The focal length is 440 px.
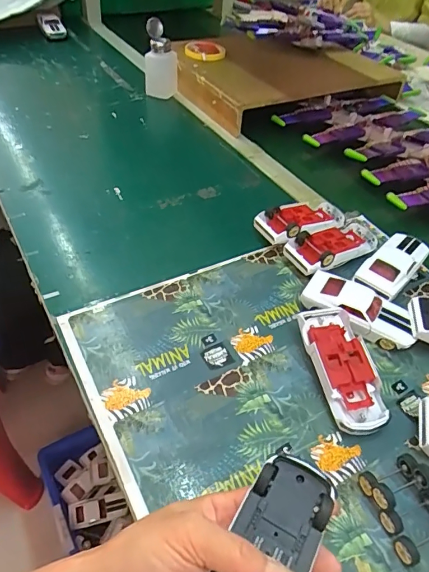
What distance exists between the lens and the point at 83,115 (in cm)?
83.9

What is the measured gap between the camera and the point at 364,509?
1.187ft

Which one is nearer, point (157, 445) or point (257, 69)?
point (157, 445)

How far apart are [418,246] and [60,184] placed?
0.540 metres

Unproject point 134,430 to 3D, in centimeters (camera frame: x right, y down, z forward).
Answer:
(-7.3, 13.1, 39.7)

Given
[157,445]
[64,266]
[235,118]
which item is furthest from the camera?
[235,118]

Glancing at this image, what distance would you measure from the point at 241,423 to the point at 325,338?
126 mm

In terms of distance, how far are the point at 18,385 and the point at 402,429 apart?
112.9 centimetres

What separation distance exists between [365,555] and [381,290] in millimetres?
280

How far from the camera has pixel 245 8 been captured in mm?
1379

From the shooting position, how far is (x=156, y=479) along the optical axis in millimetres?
370

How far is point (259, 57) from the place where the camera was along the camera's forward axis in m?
0.939

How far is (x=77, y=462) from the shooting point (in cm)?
106.9

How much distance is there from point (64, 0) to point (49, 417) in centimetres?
108.2

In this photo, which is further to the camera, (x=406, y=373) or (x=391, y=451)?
(x=406, y=373)

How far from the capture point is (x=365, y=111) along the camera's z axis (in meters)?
0.872

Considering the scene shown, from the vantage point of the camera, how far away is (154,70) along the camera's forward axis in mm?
873

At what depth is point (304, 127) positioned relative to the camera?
0.827 metres

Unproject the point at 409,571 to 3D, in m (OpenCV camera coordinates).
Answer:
(0.148, 0.217, 0.332)

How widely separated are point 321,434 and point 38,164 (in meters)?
0.582

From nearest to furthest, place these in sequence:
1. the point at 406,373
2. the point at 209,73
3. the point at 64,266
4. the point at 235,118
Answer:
the point at 406,373
the point at 64,266
the point at 235,118
the point at 209,73

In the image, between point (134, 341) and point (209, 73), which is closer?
point (134, 341)

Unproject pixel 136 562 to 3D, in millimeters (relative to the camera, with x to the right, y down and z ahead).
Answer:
(-43, 152, 239)
